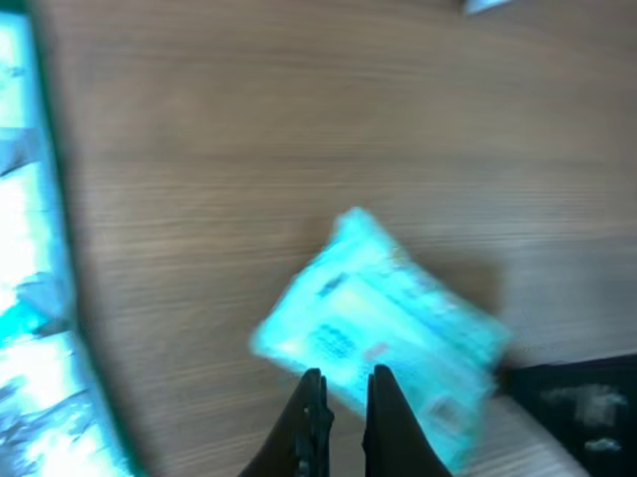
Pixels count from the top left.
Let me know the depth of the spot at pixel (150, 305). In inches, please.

approx. 7.9 in

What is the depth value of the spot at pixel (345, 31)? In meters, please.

approx. 0.254 m

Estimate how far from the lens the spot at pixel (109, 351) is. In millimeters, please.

approx. 193 mm

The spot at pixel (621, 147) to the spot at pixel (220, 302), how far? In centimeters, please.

approx. 33.0 cm

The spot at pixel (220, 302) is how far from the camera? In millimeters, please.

approx. 211 mm

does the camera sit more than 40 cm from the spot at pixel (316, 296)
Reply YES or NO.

NO

